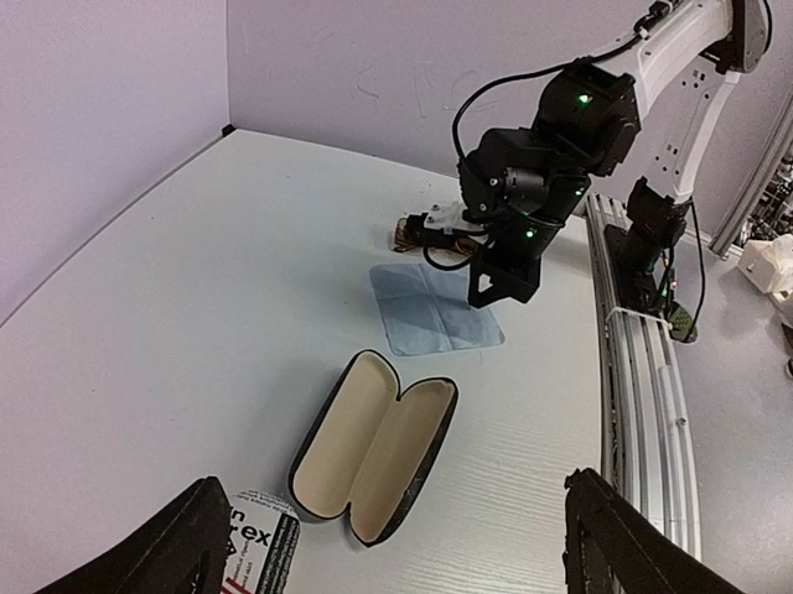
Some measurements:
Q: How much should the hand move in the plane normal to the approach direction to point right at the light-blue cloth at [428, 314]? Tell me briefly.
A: Shift 1.9 in to the right and 5.7 in down.
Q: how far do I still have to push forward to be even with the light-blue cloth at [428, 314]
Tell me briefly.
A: About 14.4 in, forward only.
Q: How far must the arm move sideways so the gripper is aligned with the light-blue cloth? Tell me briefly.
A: Looks like 1.9 in to the right.
